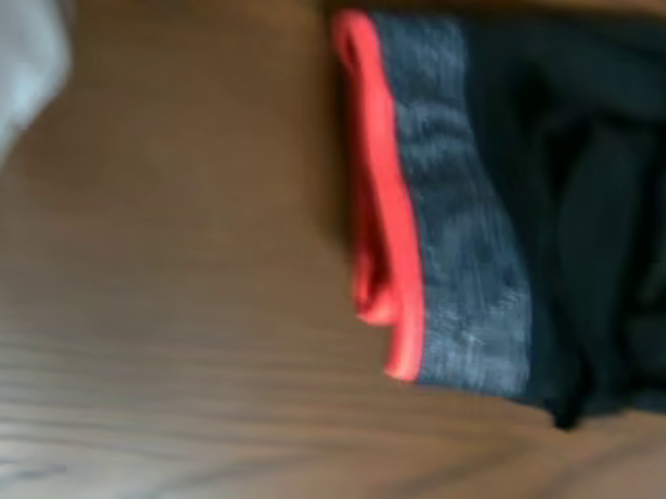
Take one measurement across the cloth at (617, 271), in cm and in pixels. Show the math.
Actual size ≈ 17.7 cm
Endpoints: (617, 19), (617, 408)
Size in pixels = 408 - 19 = 389 px
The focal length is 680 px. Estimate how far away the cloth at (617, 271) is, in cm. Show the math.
Depth = focal length · actual size / size in pixels = 680 · 17.7 / 389 = 30.9 cm
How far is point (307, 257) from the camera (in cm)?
29.0
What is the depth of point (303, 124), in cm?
28.1
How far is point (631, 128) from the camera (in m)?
0.288
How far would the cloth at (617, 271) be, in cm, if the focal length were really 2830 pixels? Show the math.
Depth = focal length · actual size / size in pixels = 2830 · 17.7 / 389 = 128.8 cm
